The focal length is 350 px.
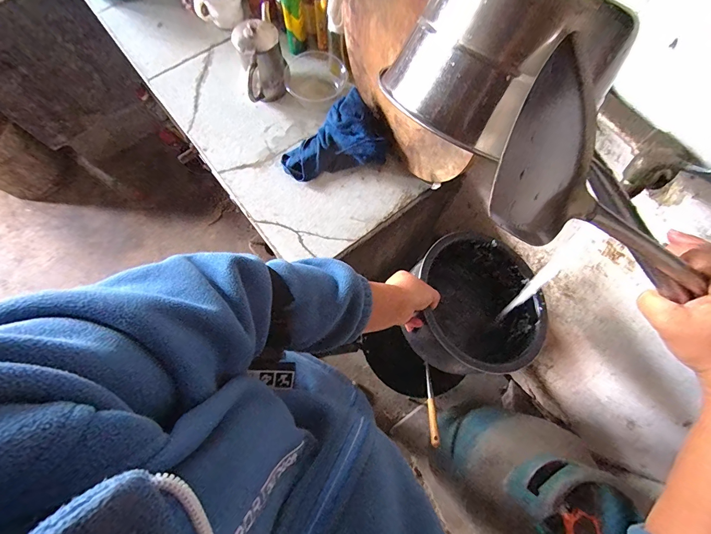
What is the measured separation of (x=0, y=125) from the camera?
4.175 ft

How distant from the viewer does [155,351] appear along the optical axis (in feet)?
0.715

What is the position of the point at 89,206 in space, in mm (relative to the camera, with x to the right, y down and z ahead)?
(-1224, -277, 1602)

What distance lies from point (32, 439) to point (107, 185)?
72.44 inches

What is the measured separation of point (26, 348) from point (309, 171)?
24.39 inches

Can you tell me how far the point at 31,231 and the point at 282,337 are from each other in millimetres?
1850

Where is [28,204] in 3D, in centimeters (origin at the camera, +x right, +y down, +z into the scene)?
(-147.0, -28.3, 156.7)

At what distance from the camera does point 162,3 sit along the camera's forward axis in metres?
0.869

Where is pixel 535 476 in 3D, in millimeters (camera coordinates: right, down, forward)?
(340, 396, 659)

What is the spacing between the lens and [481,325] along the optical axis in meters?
0.655

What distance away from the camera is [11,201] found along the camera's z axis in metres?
1.534

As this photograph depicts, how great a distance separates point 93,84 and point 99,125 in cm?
17.3

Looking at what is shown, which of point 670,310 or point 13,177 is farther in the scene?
point 13,177

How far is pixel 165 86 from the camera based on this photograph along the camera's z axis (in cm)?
81.0

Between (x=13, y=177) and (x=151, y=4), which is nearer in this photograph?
(x=151, y=4)

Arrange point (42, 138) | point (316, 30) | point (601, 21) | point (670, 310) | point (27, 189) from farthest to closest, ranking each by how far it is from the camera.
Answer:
point (27, 189), point (42, 138), point (316, 30), point (670, 310), point (601, 21)

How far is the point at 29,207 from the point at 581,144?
210.0cm

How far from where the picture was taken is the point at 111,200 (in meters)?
1.603

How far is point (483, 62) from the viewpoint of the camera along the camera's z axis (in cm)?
21.3

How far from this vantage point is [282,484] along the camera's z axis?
22.6 cm

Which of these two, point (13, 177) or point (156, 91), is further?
point (13, 177)

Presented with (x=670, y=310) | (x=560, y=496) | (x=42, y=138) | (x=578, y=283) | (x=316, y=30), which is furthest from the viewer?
(x=42, y=138)

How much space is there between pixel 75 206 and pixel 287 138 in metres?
1.409
